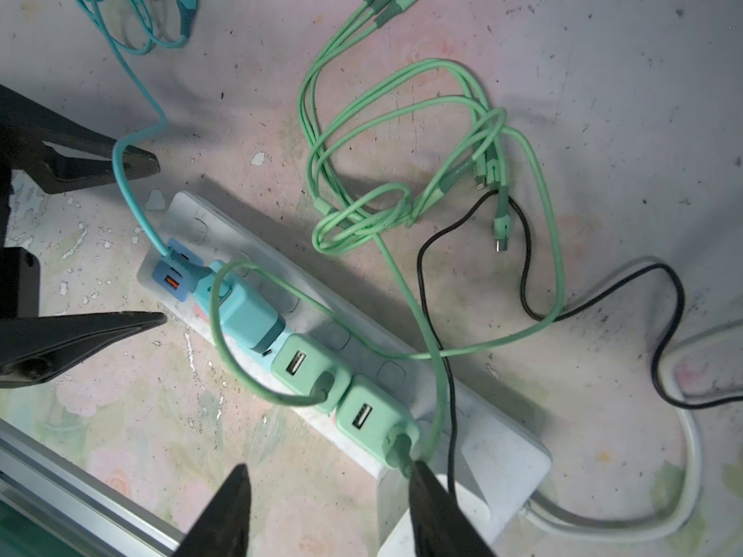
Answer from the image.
Are my fingertips within 10in of the white power strip seen at (502, 468)? Answer yes or no.
Answer: yes
